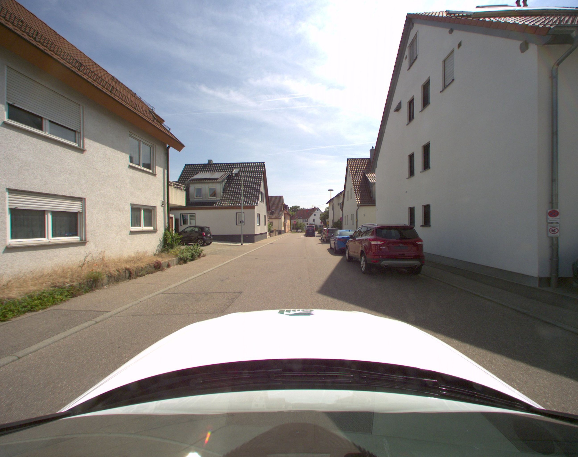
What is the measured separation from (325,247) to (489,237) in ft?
37.1

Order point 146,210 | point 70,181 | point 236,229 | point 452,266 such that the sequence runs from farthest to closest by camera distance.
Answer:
point 236,229 > point 146,210 > point 452,266 > point 70,181

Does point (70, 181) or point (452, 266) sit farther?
point (452, 266)

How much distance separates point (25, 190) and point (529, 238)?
40.3 feet

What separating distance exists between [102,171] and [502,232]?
12.3 m

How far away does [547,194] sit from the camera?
5.24 m

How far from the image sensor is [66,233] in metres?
6.32

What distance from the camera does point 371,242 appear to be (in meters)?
6.83

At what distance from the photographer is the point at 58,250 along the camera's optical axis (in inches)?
226

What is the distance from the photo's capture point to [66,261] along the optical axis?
5923mm

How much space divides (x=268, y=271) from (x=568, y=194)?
829 centimetres

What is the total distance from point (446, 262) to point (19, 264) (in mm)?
12819

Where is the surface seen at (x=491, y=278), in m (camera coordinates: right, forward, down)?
(5.62, 6.14, 1.44)

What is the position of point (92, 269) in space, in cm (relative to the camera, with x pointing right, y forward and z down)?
(-534, 576, 110)

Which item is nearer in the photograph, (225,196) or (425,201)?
(425,201)

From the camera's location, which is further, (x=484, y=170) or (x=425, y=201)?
(x=425, y=201)

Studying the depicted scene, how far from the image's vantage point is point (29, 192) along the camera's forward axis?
17.0 feet

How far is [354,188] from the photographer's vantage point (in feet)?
75.2

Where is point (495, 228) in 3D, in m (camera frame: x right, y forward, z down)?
(5.96, 6.36, 0.05)

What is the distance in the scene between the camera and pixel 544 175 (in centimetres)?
523

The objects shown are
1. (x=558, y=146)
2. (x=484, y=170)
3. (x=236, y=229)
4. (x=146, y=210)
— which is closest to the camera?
(x=558, y=146)

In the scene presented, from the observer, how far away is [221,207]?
23.0m

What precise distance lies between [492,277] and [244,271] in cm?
780
